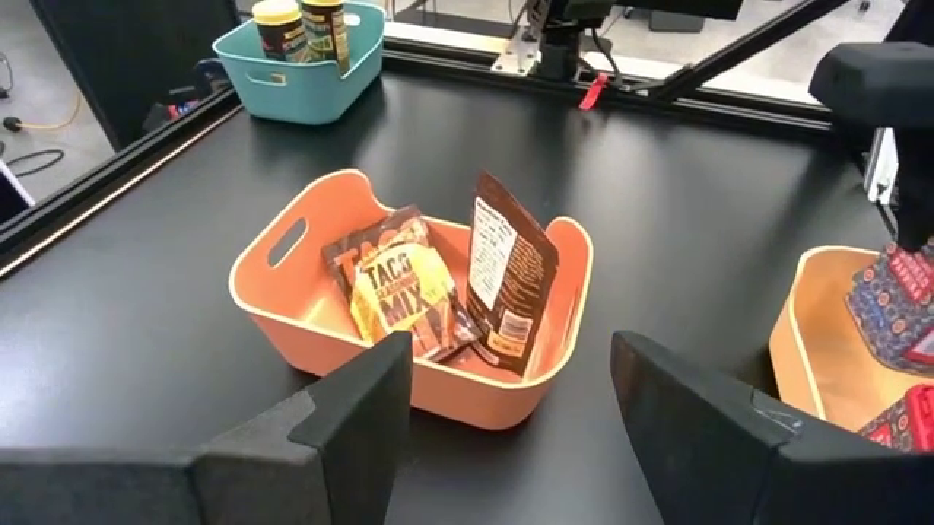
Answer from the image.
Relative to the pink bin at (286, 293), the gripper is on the right.
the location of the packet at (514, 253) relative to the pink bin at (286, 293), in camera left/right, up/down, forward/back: 15.2 centimetres right, 2.7 centimetres up and 5.9 centimetres back
